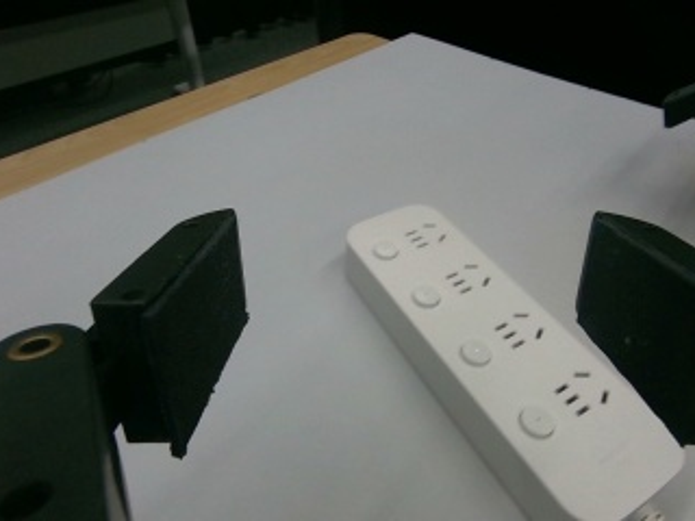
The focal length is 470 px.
(1) how far away is the surface at x=693, y=341 from the camera in this shot
No need to be exact. Use a full sentence.
Solution: The surface at x=693, y=341 is at a depth of 7 cm.
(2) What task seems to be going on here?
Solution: The gripper seems to be reaching towards a power strip, perhaps to grasp it or press one of its buttons.
(3) If I drew a straight line from the spot located at x=504, y=348 to the surface at x=14, y=348, how long would it be? No need to be exact. Use a full sentence.
Solution: The surface at x=14, y=348 lies at a distance from the spot located at x=504, y=348 of about 20 cm.
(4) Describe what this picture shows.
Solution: A white power strip with four outlets and four round buttons lies on a pale tabletop with a wooden edge, seen between the dark jaws of a gripper.
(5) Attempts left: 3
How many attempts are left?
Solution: There are 3 attempts left.
(6) In this picture, how far from the camera is the surface at x=48, y=59? No need to be exact. Use a full sentence.
Solution: The depth of the surface at x=48, y=59 is 156 cm.
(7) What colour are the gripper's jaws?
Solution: The gripper's jaws are black.
(8) which is deeper the spot located at x=504, y=348 or the surface at x=14, y=348
Use a full sentence.
Solution: Of the pair the spot located at x=504, y=348 and the surface at x=14, y=348, the one farther out is the spot located at x=504, y=348.
